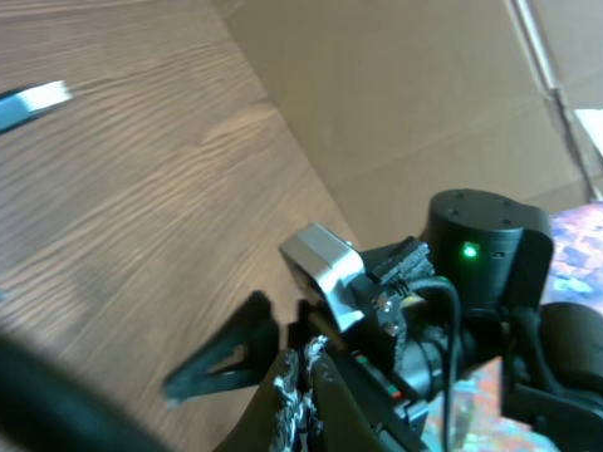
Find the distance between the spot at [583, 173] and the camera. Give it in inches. Approx. 26.6 inches.
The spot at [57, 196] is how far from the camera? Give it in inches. Approx. 15.9 inches.
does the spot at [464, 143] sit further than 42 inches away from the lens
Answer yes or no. No.
